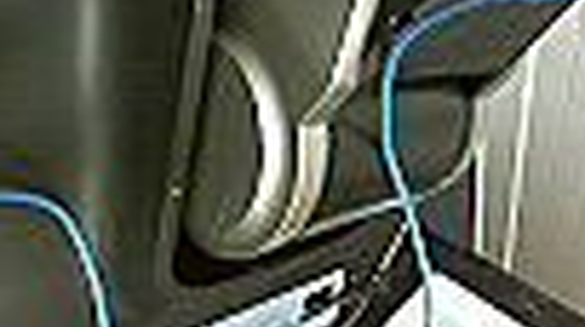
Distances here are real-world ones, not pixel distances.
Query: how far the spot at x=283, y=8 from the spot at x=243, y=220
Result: 3.8 inches
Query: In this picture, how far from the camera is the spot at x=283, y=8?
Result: 8.3 inches
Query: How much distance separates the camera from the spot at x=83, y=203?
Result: 10.0 inches
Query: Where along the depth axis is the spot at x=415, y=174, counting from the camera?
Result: 11.7 inches
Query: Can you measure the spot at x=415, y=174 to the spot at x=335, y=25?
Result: 4.9 inches
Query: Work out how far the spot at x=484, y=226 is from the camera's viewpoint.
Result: 65.7 inches
